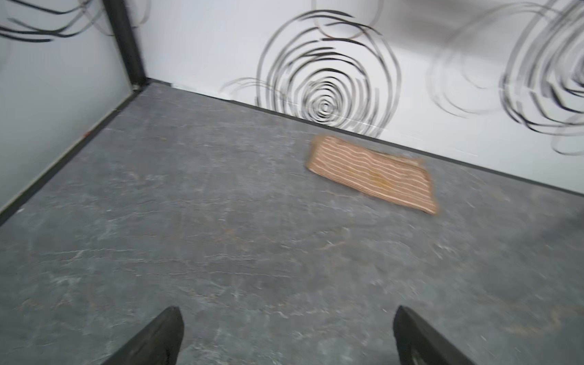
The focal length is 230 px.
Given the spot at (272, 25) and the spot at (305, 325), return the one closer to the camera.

I'd say the spot at (305, 325).

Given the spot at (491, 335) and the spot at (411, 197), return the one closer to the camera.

I'd say the spot at (491, 335).

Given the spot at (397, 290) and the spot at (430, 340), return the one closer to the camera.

I'd say the spot at (430, 340).

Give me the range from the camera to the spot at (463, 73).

Around 18.0 inches.

